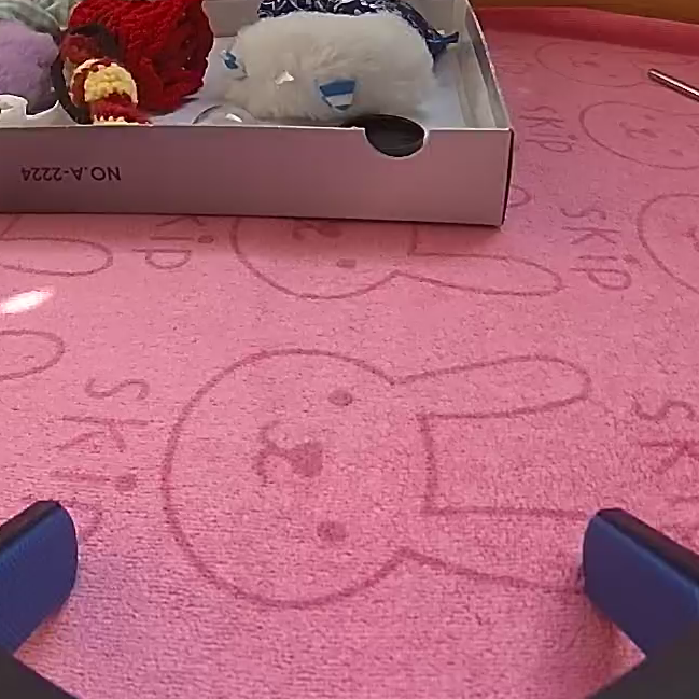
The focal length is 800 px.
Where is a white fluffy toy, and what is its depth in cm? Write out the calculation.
Pixel: (294, 69)
Edges: (225, 67), (433, 67)
Apparent size = 433 - 225 = 208 px
Real size ≈ 8.7 cm
Depth = focal length · real size / apparent size = 800 · 8.7 / 208 = 33.5 cm
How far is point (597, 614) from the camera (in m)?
0.143
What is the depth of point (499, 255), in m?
0.250
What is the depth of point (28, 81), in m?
0.322
